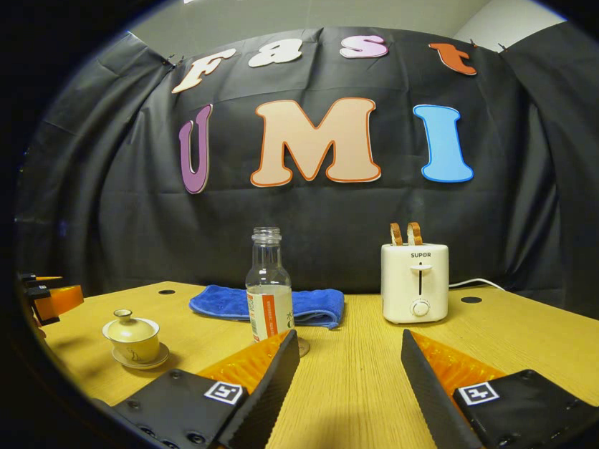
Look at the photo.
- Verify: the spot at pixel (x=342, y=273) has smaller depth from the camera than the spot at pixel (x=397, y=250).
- Nope.
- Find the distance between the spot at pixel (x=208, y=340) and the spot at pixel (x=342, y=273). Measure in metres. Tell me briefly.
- Roughly 0.390 m in a straight line.
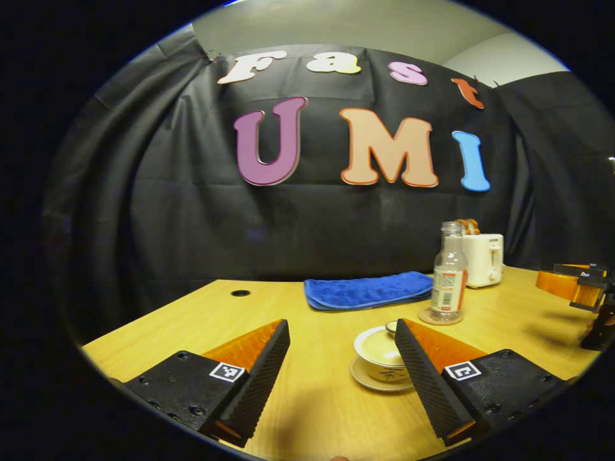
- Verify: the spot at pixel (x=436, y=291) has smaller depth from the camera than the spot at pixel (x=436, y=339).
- Nope.
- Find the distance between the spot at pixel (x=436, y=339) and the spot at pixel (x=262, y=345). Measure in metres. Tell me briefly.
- Roughly 0.104 m in a straight line.
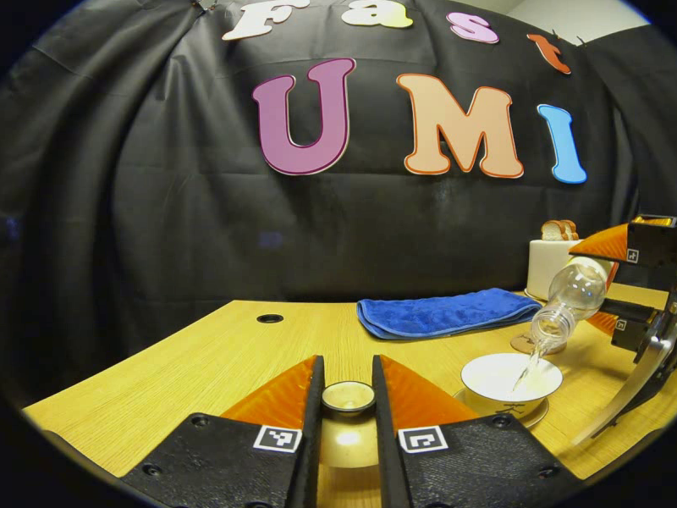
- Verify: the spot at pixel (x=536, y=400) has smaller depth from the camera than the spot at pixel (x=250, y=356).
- Yep.
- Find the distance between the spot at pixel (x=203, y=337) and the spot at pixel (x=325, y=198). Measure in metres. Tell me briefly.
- Roughly 0.426 m in a straight line.
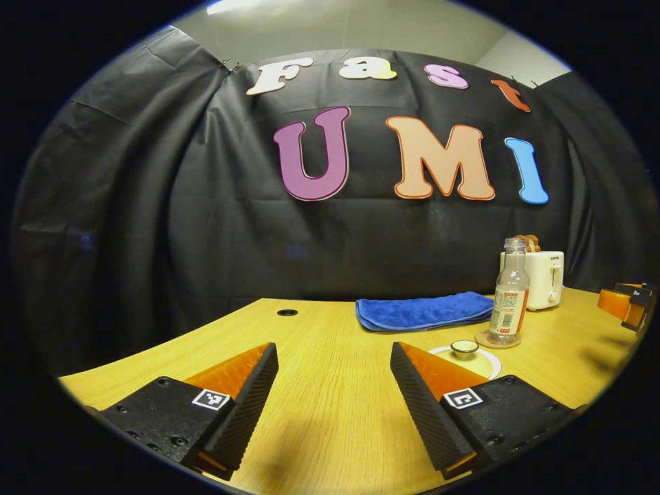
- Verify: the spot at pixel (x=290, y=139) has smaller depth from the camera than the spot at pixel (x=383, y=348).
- Nope.
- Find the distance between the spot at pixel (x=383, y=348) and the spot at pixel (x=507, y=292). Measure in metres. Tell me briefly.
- Roughly 0.229 m in a straight line.
